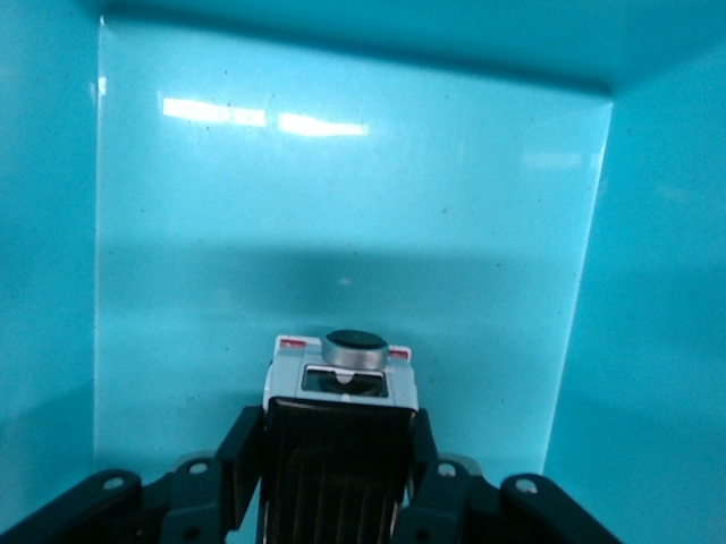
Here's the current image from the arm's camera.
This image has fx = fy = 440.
**Question:** Please tell me the depth of the bin floor at (340, 203) as seen from the camera. [meters] Answer in a sentence.
**Answer:** It's roughly 0.189 m from the lens.

**Question:** Tell me the distance from the viewpoint to the white jeep toy at (340, 391). [meters] Tell me briefly.
**Answer:** Maybe 0.137 m.

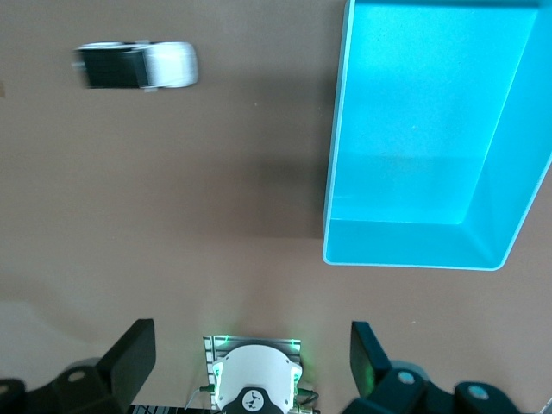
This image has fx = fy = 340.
**Question:** Please tell me the depth of the jeep at (138, 66) as seen from the camera. [meters] Answer in a sentence.
**Answer:** It's roughly 0.350 m from the lens.

**Question:** Tell me the distance from the viewpoint to the bin at (414, 241). [meters] Tell me briefly.
**Answer:** Maybe 0.479 m.

